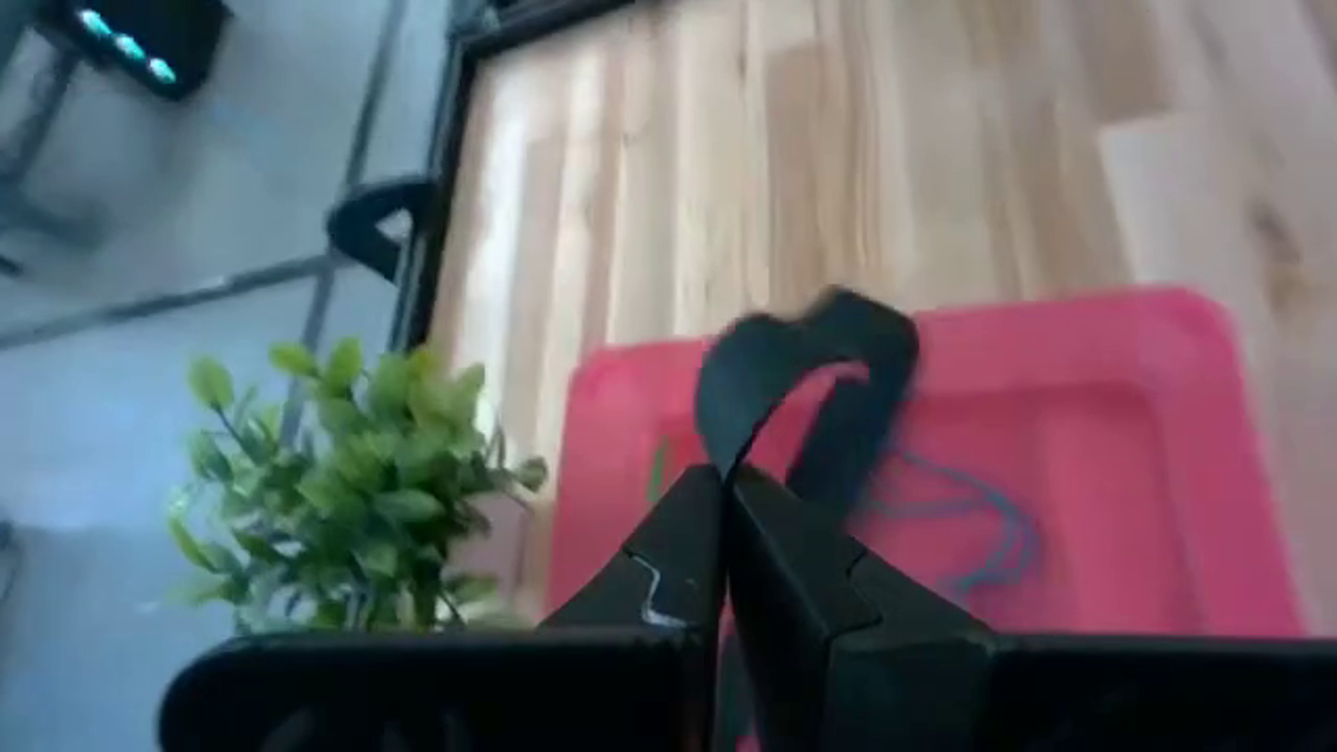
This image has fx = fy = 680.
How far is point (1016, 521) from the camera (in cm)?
27.9
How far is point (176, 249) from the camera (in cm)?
248.4
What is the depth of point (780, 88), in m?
0.414
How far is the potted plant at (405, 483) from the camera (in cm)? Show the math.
True span ≈ 14.7 cm
Opposite edges: (186, 486), (541, 482)
Apparent span = sqrt((541 - 186)^2 + (486 - 482)^2) = 355 px
Distance = focal length * true span / apparent span = 680 * 14.7 / 355 = 28.2 cm
